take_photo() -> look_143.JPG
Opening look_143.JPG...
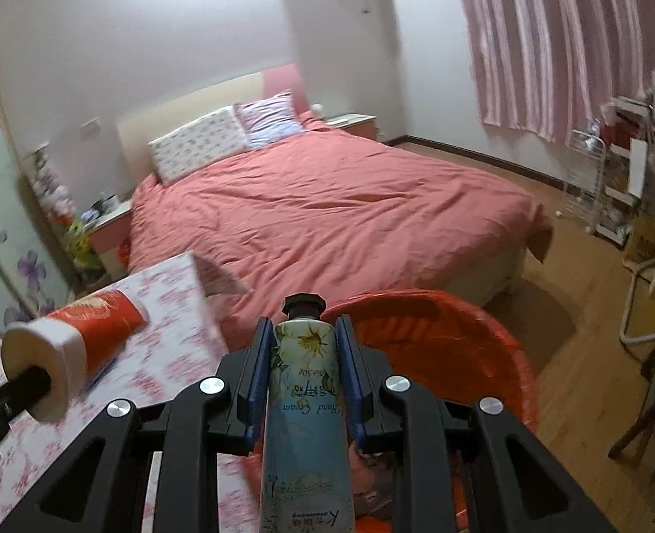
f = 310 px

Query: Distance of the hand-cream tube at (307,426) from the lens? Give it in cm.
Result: 8.8 cm
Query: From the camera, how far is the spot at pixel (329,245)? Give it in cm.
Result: 90.5 cm
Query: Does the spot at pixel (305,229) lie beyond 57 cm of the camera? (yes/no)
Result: yes
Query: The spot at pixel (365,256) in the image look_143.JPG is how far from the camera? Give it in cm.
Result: 82.6 cm
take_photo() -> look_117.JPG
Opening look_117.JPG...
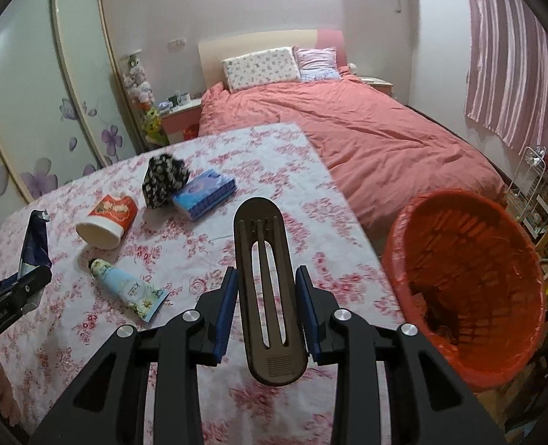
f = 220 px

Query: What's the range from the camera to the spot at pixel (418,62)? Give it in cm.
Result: 185.4 cm
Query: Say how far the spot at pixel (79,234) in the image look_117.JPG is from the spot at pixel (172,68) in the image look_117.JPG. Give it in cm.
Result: 221.0 cm
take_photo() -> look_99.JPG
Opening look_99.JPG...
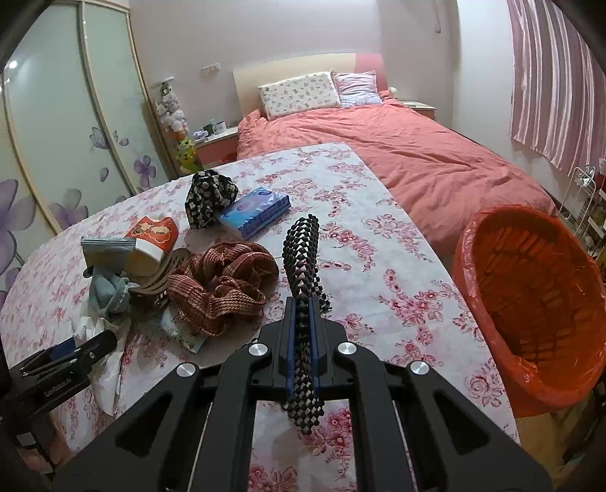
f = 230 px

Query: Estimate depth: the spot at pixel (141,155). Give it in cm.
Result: 151.3 cm
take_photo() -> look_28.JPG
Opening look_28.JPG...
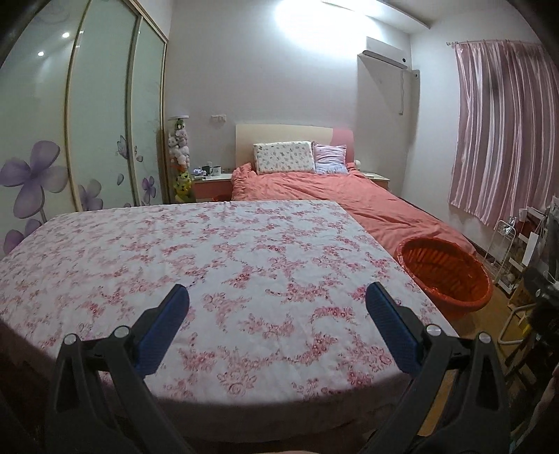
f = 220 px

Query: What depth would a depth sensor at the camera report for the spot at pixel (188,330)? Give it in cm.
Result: 23.1 cm
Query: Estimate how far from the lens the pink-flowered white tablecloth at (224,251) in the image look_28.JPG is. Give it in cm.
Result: 40.3 cm
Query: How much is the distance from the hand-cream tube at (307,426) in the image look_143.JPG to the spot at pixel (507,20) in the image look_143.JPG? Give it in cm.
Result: 250.9 cm
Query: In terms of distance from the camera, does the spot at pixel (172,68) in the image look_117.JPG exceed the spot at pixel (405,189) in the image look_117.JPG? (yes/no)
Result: yes
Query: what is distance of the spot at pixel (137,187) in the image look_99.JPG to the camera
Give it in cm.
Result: 143.2 cm
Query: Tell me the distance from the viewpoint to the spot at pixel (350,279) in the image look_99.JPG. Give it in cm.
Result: 18.7 cm
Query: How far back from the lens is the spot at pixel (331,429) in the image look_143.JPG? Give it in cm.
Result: 9.0 cm
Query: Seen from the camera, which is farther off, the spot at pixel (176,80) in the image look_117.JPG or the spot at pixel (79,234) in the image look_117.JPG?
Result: the spot at pixel (176,80) in the image look_117.JPG
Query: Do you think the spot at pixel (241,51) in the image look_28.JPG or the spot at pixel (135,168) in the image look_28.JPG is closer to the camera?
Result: the spot at pixel (135,168) in the image look_28.JPG
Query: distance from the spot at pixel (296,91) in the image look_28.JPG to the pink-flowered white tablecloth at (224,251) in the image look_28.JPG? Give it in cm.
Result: 248.7 cm
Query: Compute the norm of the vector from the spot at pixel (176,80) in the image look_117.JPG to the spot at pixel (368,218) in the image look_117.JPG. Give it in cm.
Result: 218.5 cm
